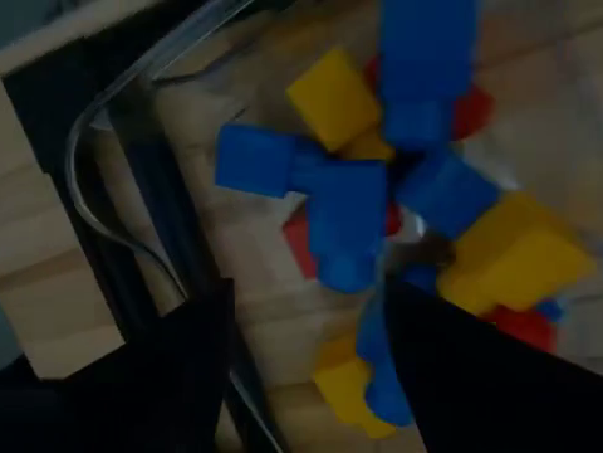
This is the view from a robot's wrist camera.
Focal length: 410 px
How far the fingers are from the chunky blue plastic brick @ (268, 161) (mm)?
About 94 mm.

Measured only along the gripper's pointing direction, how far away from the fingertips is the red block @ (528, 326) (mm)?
About 57 mm.

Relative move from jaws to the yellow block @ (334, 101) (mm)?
15 mm to the right, then 47 mm up, then 99 mm forward.

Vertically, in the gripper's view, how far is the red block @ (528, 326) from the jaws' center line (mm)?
45 mm down.

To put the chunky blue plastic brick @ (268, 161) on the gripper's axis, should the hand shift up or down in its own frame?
Up.

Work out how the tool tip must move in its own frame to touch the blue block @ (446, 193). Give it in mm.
66 mm to the right, then 8 mm up, then 83 mm forward.

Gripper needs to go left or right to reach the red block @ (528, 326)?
Right.

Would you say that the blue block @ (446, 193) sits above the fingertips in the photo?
Yes.

